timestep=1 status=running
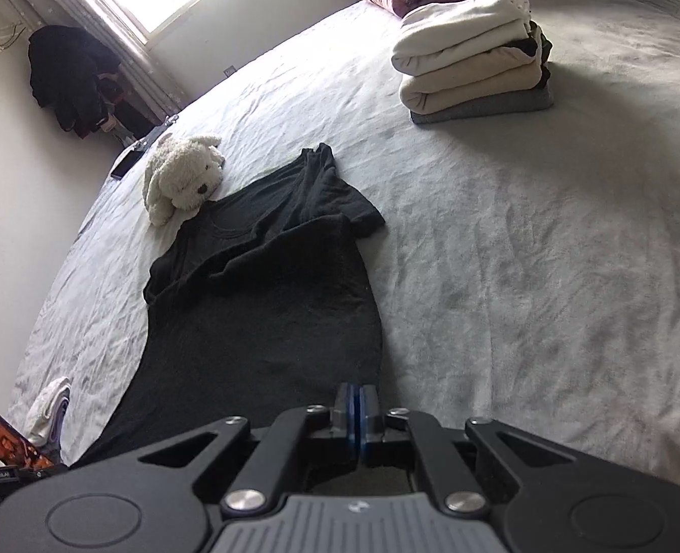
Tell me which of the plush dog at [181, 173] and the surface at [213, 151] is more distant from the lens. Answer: The surface at [213, 151].
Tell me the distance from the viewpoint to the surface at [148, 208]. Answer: 30.4in.
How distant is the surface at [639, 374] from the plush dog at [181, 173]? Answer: 28.7in.
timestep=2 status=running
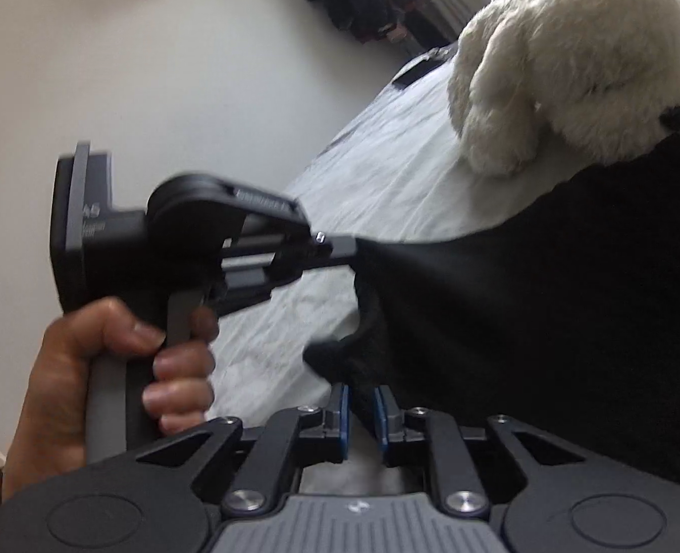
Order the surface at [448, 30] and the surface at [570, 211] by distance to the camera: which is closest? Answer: The surface at [570, 211].
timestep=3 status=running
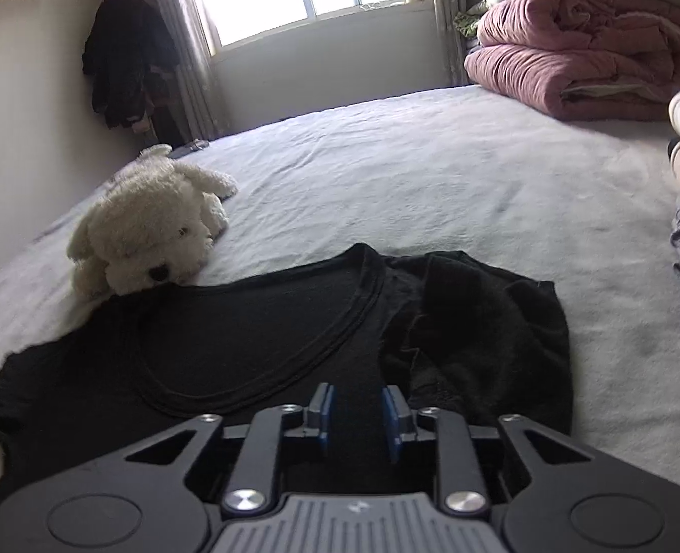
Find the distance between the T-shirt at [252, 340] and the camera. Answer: 9.0in.
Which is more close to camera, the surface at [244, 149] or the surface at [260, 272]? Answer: The surface at [260, 272].
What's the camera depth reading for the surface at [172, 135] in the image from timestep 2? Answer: 56.0in.
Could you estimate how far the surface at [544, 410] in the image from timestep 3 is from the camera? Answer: 4.9in.
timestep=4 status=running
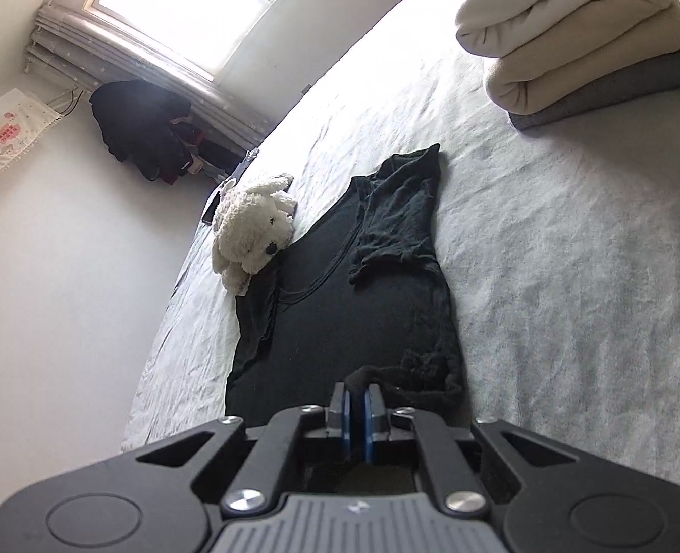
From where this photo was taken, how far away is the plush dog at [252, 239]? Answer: 23.2in.
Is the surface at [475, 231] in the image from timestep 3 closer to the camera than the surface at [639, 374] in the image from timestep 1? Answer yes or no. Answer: No.
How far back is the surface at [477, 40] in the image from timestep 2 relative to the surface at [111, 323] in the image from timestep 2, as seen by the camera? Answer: 5.7in.
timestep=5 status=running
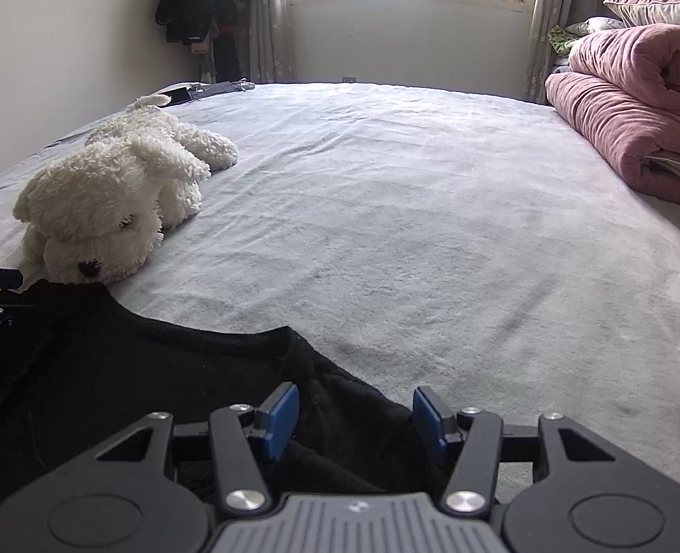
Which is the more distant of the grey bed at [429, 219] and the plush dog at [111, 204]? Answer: The grey bed.
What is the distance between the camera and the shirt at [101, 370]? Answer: 7.5in.
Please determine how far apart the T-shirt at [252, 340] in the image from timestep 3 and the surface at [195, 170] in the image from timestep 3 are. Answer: 8.3in.
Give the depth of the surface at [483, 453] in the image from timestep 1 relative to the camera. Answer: 2.9in.
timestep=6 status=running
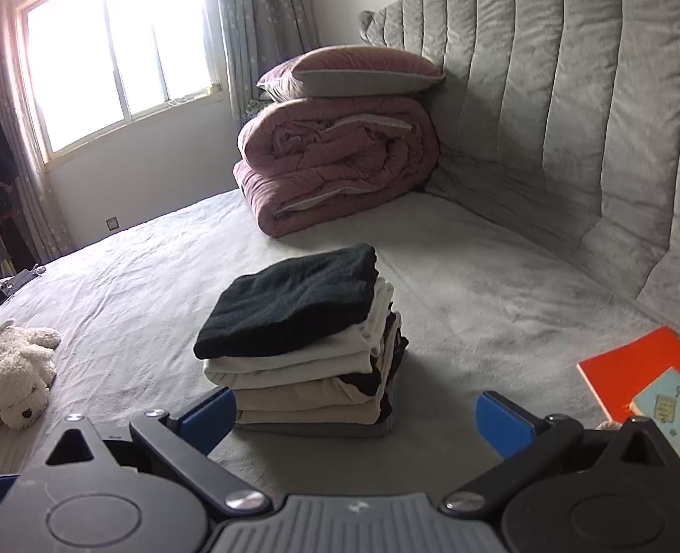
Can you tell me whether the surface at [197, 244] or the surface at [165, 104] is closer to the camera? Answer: The surface at [197, 244].
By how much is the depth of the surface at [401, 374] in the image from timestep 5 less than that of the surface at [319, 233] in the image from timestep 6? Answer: 27.0in.
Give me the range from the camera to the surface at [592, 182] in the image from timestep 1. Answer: 11.3in.
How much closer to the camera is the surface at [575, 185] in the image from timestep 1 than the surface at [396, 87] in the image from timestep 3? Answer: 68.3in.
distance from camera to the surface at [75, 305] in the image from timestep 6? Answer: 32.8in.
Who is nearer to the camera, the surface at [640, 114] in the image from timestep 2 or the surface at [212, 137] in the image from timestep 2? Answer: The surface at [640, 114] in the image from timestep 2.
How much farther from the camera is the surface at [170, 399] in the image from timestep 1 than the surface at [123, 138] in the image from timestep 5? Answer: 5.4in.
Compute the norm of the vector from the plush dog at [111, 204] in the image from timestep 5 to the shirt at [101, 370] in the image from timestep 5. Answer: 4.9in.
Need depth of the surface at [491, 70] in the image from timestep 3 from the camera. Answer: 31.6in.
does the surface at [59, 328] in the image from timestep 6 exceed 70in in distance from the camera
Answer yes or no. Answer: No.
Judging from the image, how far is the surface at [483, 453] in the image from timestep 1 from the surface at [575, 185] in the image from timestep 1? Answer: 12.5in.
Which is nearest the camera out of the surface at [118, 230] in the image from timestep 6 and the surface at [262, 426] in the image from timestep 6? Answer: The surface at [262, 426] in the image from timestep 6.
